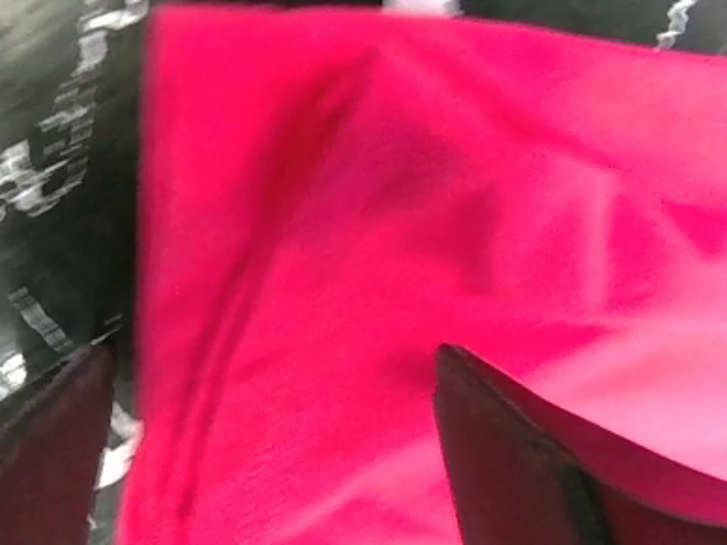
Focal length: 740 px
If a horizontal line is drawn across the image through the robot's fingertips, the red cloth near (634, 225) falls above it.
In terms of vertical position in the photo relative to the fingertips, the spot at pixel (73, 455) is further down.
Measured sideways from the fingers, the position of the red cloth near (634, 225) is 0.07 metres to the right.
